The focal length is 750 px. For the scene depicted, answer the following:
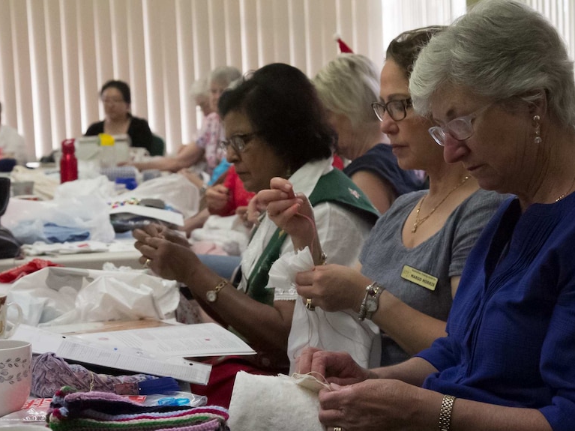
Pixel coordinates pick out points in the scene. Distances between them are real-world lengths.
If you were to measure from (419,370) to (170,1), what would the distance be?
22.5 ft

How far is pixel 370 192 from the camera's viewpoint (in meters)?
2.72

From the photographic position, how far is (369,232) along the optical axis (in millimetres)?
2118

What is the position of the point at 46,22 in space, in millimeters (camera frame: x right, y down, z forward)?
(-2416, -1936, 7559)

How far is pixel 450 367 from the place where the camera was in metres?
1.42

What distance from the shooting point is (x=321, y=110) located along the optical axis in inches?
90.4

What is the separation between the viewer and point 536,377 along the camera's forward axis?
1.17 meters

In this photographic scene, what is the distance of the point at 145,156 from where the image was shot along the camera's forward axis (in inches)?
237

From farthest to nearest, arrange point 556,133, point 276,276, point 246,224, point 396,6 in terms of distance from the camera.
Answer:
point 396,6
point 246,224
point 276,276
point 556,133

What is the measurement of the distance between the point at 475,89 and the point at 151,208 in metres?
2.11

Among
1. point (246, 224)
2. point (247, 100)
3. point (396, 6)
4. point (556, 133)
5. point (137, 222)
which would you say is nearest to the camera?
point (556, 133)

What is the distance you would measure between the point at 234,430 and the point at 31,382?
31 cm

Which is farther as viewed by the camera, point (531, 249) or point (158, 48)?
point (158, 48)

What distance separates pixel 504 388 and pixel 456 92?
487 millimetres

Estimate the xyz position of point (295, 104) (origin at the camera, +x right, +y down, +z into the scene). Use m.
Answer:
(0.02, -0.33, 2.24)

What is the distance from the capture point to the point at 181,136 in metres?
7.68

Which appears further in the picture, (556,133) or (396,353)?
(396,353)

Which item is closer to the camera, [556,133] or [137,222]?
[556,133]

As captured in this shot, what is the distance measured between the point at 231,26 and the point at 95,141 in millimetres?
3317

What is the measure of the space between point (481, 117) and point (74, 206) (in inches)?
78.5

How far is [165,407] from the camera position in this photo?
1.01m

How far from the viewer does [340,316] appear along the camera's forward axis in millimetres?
1773

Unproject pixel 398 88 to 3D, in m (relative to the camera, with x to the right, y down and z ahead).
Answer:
(0.27, -0.30, 1.81)
